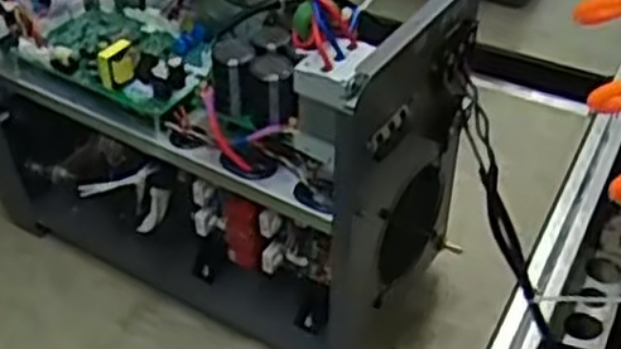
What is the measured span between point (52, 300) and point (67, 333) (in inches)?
1.69

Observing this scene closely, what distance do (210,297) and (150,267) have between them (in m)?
0.066

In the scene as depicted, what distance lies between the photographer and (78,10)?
852 millimetres

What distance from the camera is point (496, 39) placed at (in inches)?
49.97

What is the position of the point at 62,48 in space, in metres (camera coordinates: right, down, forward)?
(-0.209, -0.107, 0.779)

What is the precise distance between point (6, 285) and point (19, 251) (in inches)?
1.68

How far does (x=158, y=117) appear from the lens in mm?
756

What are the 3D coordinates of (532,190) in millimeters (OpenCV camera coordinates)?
(266, 20, 1083)

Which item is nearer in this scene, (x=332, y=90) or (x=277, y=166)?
(x=332, y=90)

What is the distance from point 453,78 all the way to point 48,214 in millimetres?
444

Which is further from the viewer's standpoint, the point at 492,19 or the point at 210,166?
the point at 492,19

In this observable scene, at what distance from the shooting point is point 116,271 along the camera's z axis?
0.902 metres

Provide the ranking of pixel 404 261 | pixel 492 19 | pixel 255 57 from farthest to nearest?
pixel 492 19, pixel 404 261, pixel 255 57

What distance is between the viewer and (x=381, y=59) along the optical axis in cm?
65.5

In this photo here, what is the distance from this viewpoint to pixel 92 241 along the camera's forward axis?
2.943 ft

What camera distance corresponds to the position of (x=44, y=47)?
787 millimetres

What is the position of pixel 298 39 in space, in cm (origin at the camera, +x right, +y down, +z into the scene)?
(-0.9, -10.2, 68.6)

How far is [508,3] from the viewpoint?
135.9cm

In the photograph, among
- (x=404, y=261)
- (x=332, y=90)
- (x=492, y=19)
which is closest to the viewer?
(x=332, y=90)

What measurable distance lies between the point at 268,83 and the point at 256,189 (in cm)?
8.4

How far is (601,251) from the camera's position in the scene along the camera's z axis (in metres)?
1.034

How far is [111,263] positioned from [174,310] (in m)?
0.079
